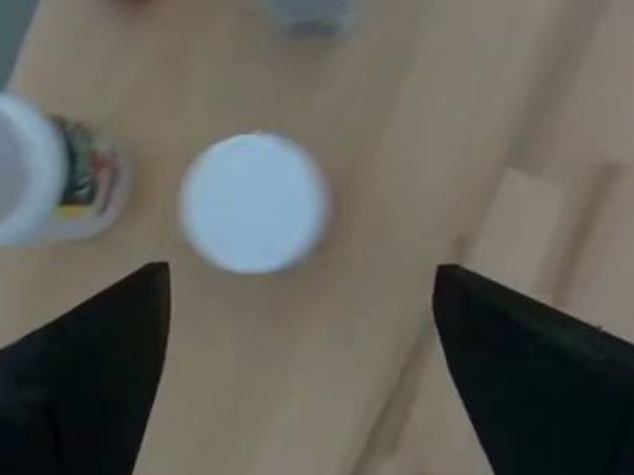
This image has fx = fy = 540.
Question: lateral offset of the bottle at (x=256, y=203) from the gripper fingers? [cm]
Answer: left 1.2

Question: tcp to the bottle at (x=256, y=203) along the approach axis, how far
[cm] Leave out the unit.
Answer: 3.9

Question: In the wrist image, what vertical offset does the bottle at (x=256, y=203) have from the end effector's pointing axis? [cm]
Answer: up 0.5

